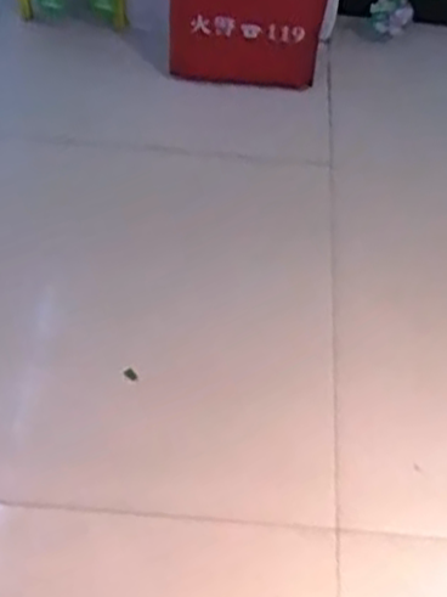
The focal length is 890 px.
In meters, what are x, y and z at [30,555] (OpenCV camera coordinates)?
(-0.302, 0.401, 1.442)

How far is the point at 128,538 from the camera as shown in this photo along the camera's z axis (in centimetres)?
146.8

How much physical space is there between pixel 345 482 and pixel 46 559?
1.632 ft

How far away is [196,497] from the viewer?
5.014ft

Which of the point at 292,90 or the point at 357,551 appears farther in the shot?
the point at 292,90

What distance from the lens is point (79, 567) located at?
143.6cm

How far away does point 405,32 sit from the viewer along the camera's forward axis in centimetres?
218.5

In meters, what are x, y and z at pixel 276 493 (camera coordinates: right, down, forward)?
(0.089, 0.325, 1.521)

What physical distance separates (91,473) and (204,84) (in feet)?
3.332

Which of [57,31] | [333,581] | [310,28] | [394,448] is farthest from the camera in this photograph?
[57,31]

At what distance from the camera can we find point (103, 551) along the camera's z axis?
1.456 meters

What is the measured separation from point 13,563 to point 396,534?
60.7 cm

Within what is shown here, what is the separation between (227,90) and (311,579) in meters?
1.191

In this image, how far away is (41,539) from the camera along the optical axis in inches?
57.35

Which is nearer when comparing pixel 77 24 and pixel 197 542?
pixel 197 542

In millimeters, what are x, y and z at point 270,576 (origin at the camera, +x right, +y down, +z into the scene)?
(74, 433, 1424)

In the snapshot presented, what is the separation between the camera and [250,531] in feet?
4.833

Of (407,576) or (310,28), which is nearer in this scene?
(407,576)

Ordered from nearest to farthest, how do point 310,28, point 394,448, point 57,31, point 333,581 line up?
point 333,581
point 394,448
point 310,28
point 57,31

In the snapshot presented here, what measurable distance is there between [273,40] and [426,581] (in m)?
1.169

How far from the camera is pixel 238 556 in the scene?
144.8cm

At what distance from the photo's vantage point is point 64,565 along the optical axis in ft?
4.712

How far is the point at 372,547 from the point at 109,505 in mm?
434
